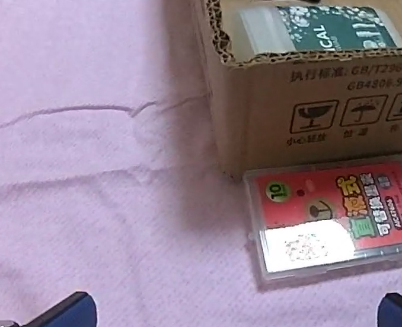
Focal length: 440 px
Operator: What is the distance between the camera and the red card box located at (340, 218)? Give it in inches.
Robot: roughly 7.5 in
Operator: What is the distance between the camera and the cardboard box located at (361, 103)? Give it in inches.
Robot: roughly 7.1 in
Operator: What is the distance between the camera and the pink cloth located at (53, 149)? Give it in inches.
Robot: roughly 9.1 in
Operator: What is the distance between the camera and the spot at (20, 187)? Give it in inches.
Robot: roughly 8.5 in
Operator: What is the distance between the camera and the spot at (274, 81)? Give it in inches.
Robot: roughly 6.4 in
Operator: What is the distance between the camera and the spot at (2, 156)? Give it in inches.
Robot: roughly 9.0 in
